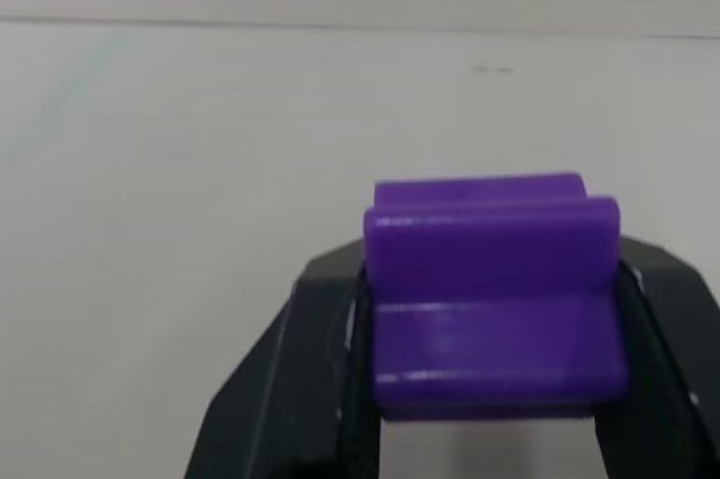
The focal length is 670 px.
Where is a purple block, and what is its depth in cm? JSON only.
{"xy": [490, 269], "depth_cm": 7.7}
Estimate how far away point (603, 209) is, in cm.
7.6
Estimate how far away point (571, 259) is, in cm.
7.7
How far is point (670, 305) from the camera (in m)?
0.069
